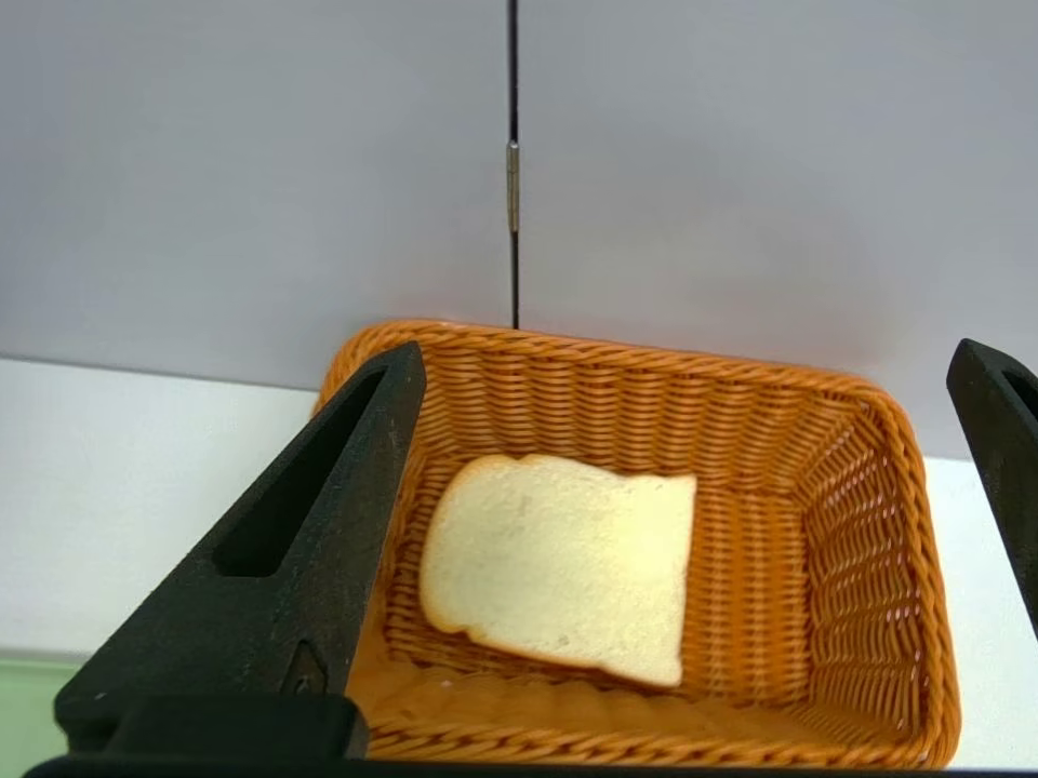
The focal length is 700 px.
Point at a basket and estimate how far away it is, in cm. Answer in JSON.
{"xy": [817, 662], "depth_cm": 36.4}
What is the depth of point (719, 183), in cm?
28.5
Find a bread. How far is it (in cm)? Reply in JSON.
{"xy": [558, 536], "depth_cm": 36.4}
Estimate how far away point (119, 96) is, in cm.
26.6
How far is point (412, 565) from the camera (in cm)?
37.2
